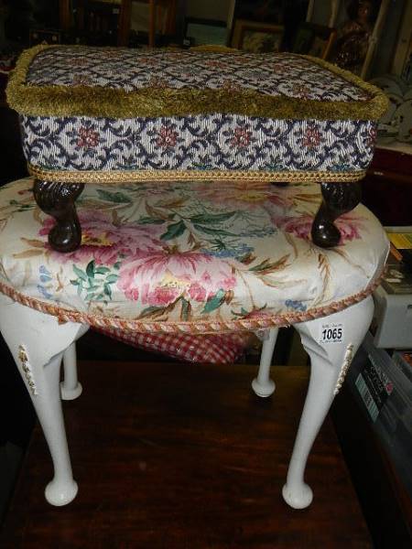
The camera sees the dark wooden cabriole leg located at (60, 212) at a depth of 85 centimetres.
The camera is separated from the white painted stool leg located at (322, 386) by 97 centimetres.
Pixel (265, 252) sits 89 centimetres from the camera.
The distance from the camera to the floral upholstered seat located at (191, 123) comes out to 82 centimetres.
In this image, the depth of the green fringe trim located at (179, 101) is roughly 80 centimetres.
